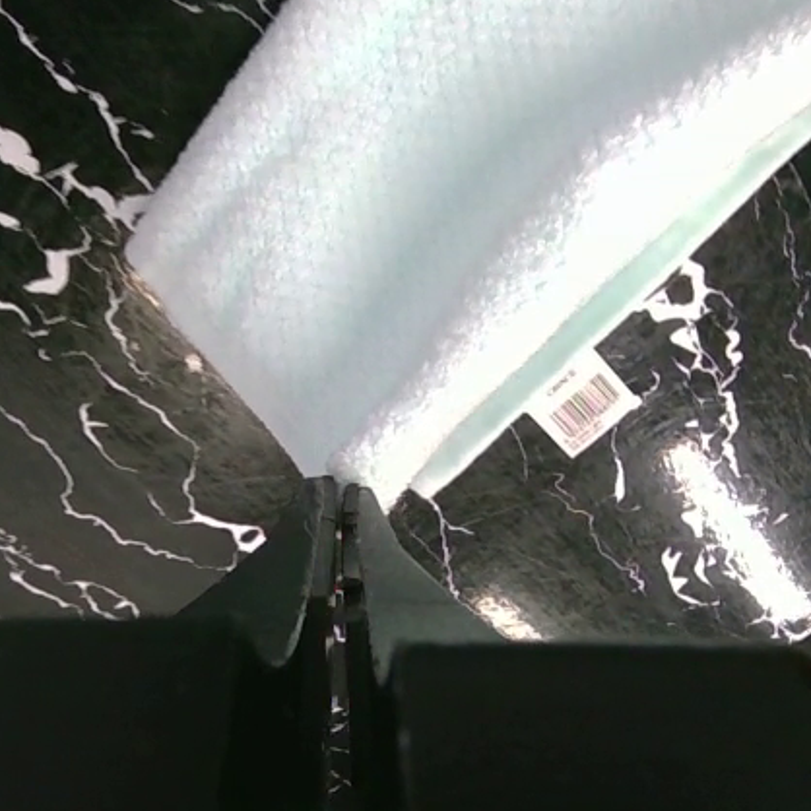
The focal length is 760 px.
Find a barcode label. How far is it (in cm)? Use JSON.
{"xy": [588, 398], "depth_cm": 25.6}
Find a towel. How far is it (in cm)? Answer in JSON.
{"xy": [476, 140], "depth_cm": 17.2}
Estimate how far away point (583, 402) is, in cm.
25.6
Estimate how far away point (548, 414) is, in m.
0.26
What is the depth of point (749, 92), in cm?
14.6
